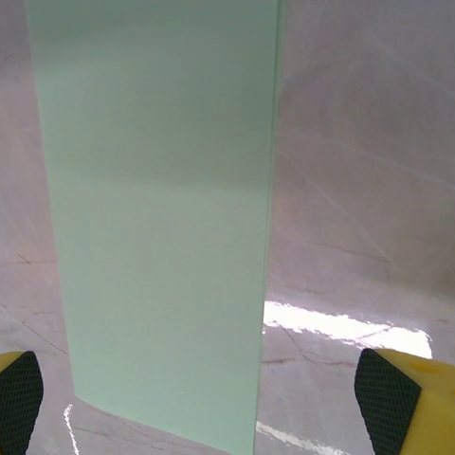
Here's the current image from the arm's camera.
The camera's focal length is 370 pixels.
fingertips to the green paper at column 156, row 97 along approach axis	6.6 cm
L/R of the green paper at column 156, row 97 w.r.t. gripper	Left
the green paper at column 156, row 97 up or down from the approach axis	Up
